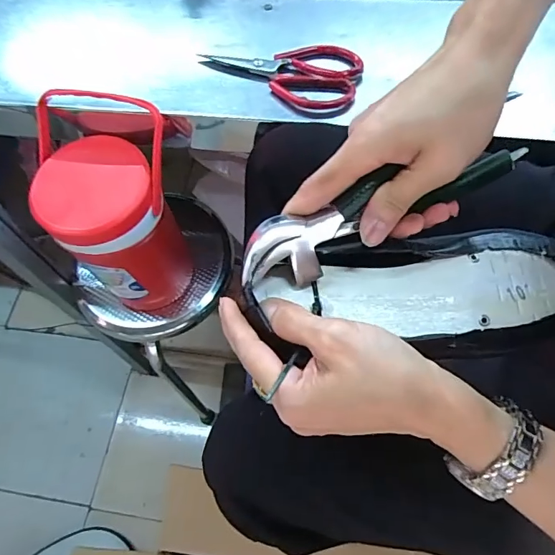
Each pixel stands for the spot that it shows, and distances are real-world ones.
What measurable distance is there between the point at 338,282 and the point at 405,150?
89 millimetres

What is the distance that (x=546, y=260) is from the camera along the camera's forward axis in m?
0.286

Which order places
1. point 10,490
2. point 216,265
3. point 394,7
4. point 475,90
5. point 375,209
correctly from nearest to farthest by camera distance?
1. point 475,90
2. point 375,209
3. point 394,7
4. point 216,265
5. point 10,490

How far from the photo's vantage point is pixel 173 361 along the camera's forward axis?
44.81 inches

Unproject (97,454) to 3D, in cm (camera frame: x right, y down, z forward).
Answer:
(-44.0, 43.1, 106.6)

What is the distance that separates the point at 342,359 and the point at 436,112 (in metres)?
0.133

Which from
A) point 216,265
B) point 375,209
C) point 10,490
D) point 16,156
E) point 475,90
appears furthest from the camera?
point 10,490

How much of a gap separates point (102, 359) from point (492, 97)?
3.764 ft

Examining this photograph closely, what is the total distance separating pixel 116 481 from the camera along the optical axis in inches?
41.60

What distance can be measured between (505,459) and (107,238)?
0.447 m

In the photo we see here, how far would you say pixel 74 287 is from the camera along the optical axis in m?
0.738

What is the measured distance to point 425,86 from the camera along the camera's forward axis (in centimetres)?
22.8

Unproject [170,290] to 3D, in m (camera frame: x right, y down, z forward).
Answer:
(-0.170, 0.020, 0.694)

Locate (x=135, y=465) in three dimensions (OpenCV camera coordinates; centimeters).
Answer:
(-35.2, 46.7, 108.8)

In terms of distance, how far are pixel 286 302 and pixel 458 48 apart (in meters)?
0.163

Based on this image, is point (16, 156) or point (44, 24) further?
point (16, 156)

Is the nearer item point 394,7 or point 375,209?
point 375,209

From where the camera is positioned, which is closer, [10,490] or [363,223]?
[363,223]

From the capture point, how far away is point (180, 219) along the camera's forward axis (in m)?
0.762

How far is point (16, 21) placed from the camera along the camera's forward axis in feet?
2.035

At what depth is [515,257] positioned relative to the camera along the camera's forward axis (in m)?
0.284

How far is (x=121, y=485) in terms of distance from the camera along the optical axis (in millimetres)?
1054

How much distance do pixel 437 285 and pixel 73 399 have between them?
1090mm
